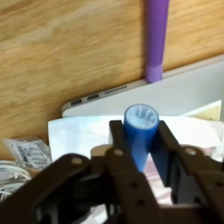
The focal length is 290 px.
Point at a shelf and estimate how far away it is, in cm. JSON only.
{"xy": [0, 62], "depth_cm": 26.3}
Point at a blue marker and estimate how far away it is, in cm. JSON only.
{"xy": [141, 141], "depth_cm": 15.4}
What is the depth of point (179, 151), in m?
0.13
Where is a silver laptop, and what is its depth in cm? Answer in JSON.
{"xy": [198, 86], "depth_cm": 33.4}
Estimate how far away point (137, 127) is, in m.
0.15
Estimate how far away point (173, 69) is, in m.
0.32
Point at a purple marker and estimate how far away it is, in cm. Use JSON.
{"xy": [158, 28], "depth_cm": 24.7}
